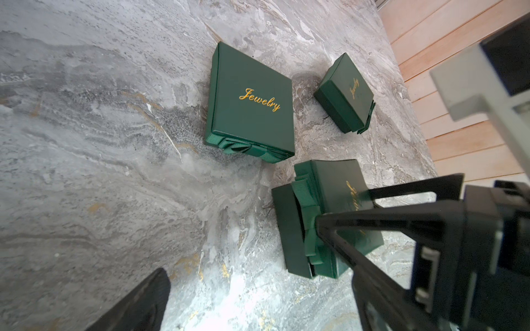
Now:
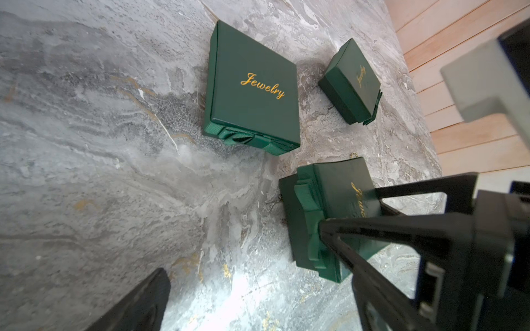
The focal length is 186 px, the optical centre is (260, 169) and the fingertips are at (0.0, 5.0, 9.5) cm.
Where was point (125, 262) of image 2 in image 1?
[132, 260]
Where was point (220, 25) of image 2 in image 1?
[221, 46]
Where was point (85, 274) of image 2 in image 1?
[97, 271]
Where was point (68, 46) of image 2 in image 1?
[86, 67]
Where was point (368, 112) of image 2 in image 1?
[361, 122]
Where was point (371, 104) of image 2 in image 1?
[364, 114]
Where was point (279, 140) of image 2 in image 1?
[275, 149]
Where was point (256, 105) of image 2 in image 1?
[253, 117]
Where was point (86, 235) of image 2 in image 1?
[99, 235]
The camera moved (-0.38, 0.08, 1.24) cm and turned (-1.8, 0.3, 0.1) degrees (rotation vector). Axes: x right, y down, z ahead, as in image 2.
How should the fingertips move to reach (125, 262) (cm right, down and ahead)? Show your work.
In image 1: (132, 260)
Lens distortion: small
Corrected for the turn = (132, 260) rotated by (1.8, -0.3, -0.1) degrees = (133, 253)
Parallax in y = 253 − 262 = -9 px, too small to triangulate
Estimated depth ≈ 11.3 cm
Right of the camera ≈ -8.2 cm
Down from the camera ≈ 5.3 cm
From the fingertips = (right, down, depth) − fingertips = (-8.2, 5.3, 11.3) − (0.0, 5.0, 9.5) = (-8.2, 0.3, 1.8) cm
Is that point where the fingertips would close? no
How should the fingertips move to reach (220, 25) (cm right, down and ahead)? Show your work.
In image 1: (221, 46)
Lens distortion: small
Corrected for the turn = (221, 46) rotated by (1.8, -0.3, -0.1) degrees = (219, 37)
Parallax in y = 37 − 25 = 12 px
Pixels from centre = 37 − 169 = -132 px
Depth = (focal length × move down − pixels from centre × move ahead) / parallax = (186 × 0.08 − (-132) × 1.24) / 12 = (14.88 − (-163.68)) / 12 = 178.56 / 12 = 14.9 cm
Right of the camera ≈ -3.2 cm
Down from the camera ≈ -10.8 cm
From the fingertips = (right, down, depth) − fingertips = (-3.2, -10.8, 14.9) − (0.0, 5.0, 9.5) = (-3.2, -15.8, 5.4) cm
Is that point where the fingertips would close? no
